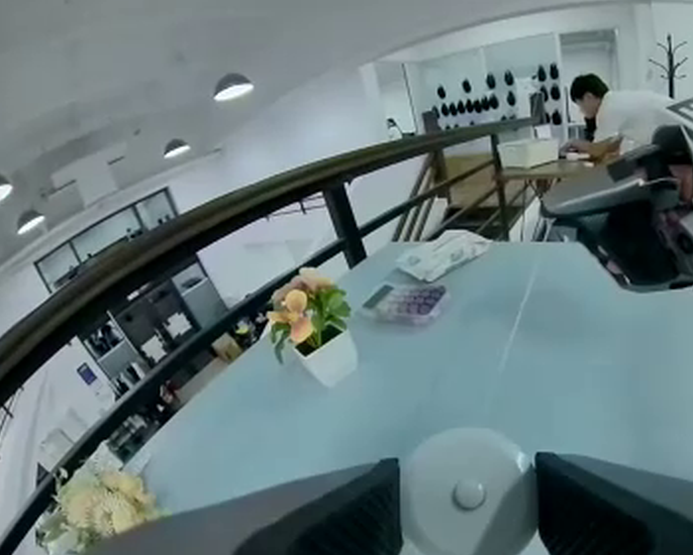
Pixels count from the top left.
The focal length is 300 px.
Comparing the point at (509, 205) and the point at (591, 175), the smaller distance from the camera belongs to the point at (591, 175).
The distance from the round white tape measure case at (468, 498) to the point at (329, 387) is 34.1 cm.
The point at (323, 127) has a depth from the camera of 461.7 cm.
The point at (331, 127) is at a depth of 454.2 cm.
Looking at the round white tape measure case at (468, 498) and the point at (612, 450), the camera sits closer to the round white tape measure case at (468, 498).
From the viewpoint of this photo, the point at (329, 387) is 39.6 cm away.
